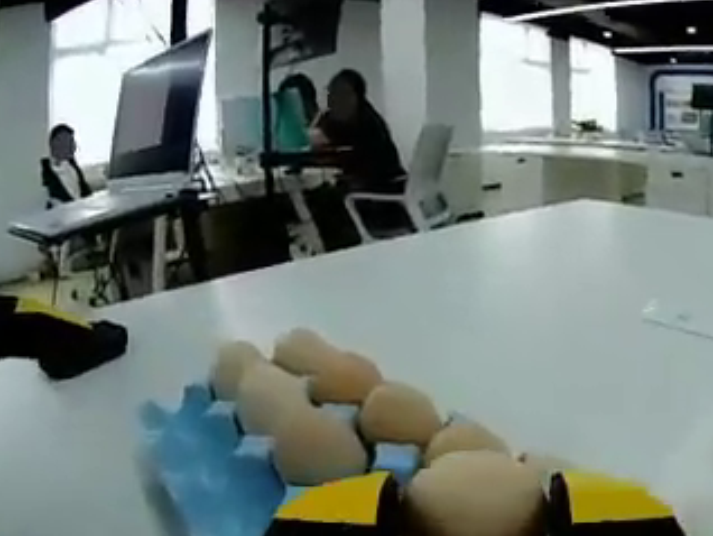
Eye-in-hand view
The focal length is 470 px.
[request] How far is the point at (146,173) from where the picture was taken?
[reply] 76.6 cm
[request] How far is the point at (447,23) from where the picture was taken?
[reply] 411.9 cm
[request] How far is the point at (315,400) from where the picture was taken?
[reply] 25.9 cm
[request] How far is the point at (261,463) from where the picture was taken?
[reply] 20.6 cm
